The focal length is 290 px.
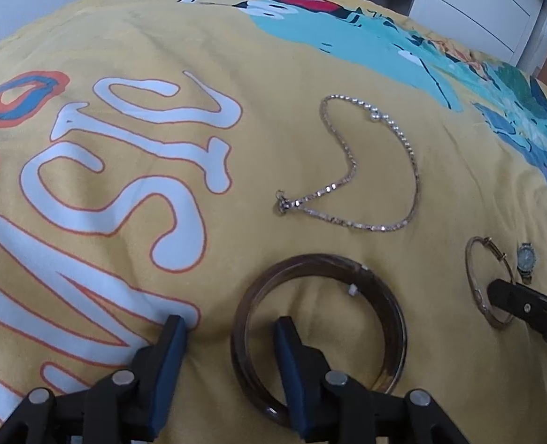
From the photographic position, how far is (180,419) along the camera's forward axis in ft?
0.240

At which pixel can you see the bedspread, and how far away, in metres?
(141,73), 0.183 metres

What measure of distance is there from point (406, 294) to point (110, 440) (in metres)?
0.135

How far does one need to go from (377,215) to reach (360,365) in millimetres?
84

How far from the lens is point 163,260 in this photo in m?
0.106

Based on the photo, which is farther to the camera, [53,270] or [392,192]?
[392,192]

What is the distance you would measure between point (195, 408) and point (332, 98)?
8.99 inches

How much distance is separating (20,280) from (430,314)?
0.188m

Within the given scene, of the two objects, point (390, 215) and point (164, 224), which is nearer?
point (164, 224)

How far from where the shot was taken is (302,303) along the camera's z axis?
0.114 metres

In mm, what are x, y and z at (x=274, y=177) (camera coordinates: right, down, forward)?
(1, -24, 154)

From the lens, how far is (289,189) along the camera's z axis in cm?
15.1

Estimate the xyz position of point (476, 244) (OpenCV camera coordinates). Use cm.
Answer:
(14.5, 1.1, 16.8)

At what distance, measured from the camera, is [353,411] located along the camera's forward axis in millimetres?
61

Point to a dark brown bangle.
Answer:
(385, 308)

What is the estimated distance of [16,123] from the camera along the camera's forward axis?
13.3 centimetres

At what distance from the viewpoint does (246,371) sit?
0.289 feet

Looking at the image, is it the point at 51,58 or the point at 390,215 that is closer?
the point at 390,215

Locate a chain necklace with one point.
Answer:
(409, 158)

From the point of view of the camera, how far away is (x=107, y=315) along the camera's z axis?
8.5 cm
